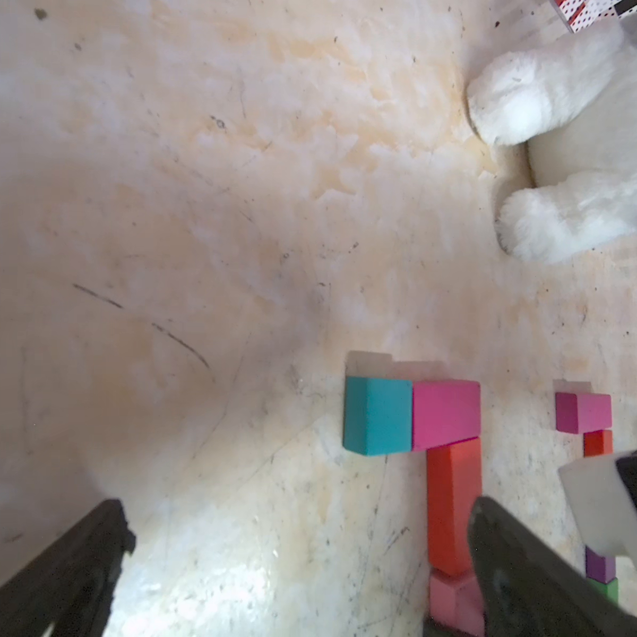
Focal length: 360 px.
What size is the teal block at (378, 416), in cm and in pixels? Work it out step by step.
Actual size ≈ 3.2 cm
Opposite edges: (344, 415), (412, 418)
Size in pixels = √((412 - 344)² + (418 - 415)²) = 68 px
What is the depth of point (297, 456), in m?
0.143
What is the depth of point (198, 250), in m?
0.123
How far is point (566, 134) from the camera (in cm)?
23.4
